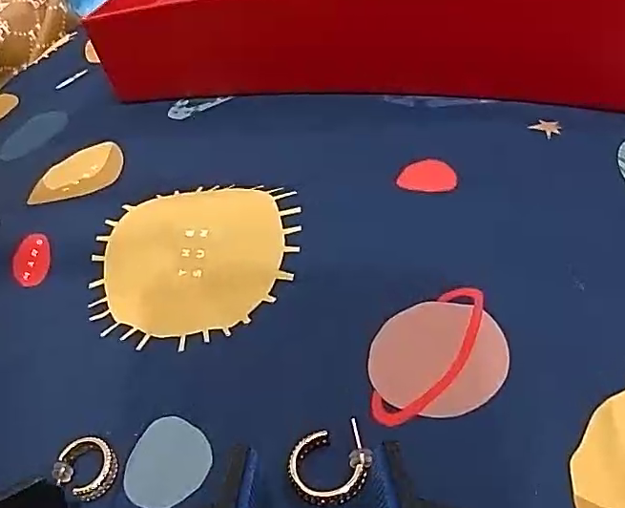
From the camera, the spot at pixel (82, 59) is more distant than the navy cover at pixel (502, 213) by one hundred seventy-nine millimetres.
Looking through the camera, the red box at pixel (377, 48) is about two hundred twelve millimetres away.
The distance of the spot at pixel (82, 59) from the spot at pixel (388, 43) is about two hundred thirty millimetres.
Measured in 3D, the distance from the navy cover at pixel (502, 213) to the red box at pixel (377, 48) is eighty-four millimetres.
The camera is separated from the spot at pixel (307, 425) by one hundred thirty-five millimetres.
Of the spot at pixel (388, 43) and the spot at pixel (29, 151), the more distant from the viewpoint is the spot at pixel (29, 151).
In camera coordinates, the spot at pixel (288, 324) has a depth of one hundred fifty-nine millimetres.
The z-distance from the camera to the spot at pixel (570, 433) is one hundred nineteen millimetres.
